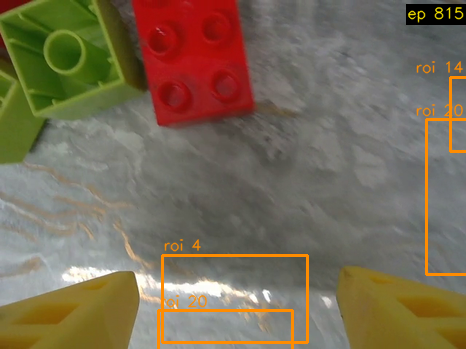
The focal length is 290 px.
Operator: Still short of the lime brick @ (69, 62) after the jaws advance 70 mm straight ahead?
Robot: no
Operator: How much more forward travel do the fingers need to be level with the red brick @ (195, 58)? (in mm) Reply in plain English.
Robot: Looks like 24 mm.
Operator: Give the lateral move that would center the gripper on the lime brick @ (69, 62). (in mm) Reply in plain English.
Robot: 55 mm left.
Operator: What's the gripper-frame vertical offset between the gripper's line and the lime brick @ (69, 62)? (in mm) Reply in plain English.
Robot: Shift 66 mm up to line up.
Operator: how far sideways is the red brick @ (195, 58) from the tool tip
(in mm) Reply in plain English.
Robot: My estimate is 13 mm left.
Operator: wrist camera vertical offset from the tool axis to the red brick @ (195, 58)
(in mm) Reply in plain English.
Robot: Just 67 mm up.
